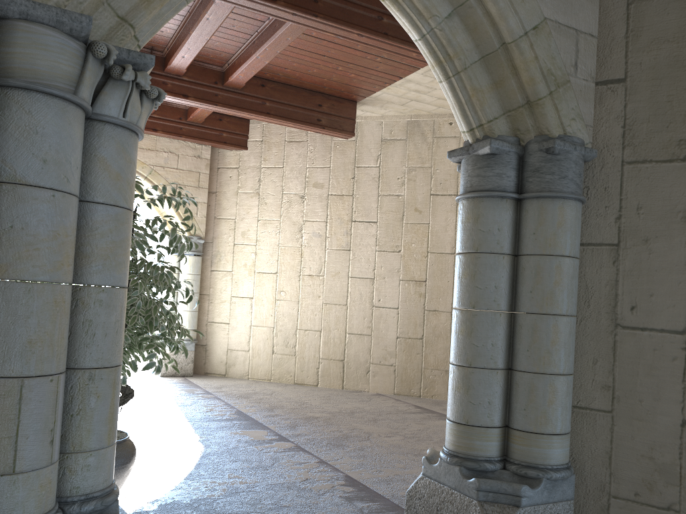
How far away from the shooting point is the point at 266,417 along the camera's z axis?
5220 mm

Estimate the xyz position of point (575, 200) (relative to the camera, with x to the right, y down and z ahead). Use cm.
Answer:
(92, -33, 234)

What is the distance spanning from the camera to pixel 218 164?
7770mm

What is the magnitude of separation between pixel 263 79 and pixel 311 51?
2.94ft

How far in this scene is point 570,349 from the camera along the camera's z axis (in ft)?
7.67

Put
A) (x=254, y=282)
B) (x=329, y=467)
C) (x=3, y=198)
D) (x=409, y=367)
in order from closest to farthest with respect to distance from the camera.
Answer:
(x=3, y=198) < (x=329, y=467) < (x=409, y=367) < (x=254, y=282)

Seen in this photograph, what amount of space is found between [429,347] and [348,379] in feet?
3.43

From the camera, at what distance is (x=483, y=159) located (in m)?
2.41

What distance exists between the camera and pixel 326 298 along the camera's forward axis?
23.9ft

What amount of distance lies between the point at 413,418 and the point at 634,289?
11.4 feet

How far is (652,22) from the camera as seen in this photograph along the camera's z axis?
2.40 m

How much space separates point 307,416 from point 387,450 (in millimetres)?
1235

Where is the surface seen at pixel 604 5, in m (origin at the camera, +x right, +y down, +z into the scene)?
(1.11, -1.18, 2.51)

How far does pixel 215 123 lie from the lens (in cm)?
746

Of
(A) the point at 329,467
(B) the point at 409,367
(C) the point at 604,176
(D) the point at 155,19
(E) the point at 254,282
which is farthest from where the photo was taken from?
(E) the point at 254,282

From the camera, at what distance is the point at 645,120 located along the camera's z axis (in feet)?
7.86

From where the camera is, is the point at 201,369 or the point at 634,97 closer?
the point at 634,97

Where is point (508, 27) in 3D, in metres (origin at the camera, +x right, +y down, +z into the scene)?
(0.62, -0.96, 2.23)

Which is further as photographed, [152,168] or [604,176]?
[152,168]

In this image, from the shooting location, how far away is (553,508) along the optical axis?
230 centimetres

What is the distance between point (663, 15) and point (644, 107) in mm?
370

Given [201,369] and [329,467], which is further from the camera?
[201,369]

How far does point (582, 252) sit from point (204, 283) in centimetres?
596
